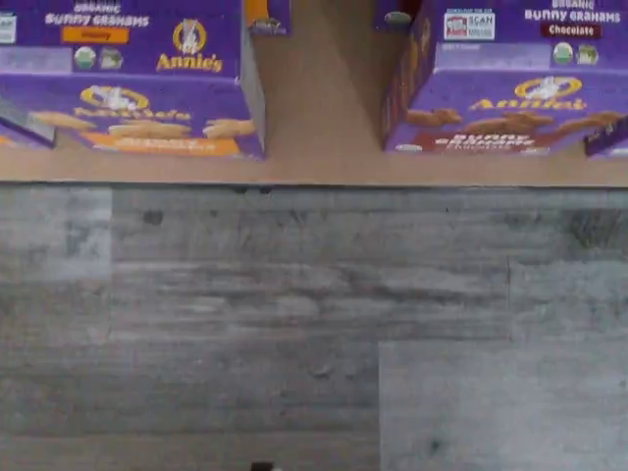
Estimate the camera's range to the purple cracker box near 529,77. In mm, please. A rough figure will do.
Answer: 303 millimetres
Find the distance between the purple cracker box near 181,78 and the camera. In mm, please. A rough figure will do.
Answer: 288 millimetres
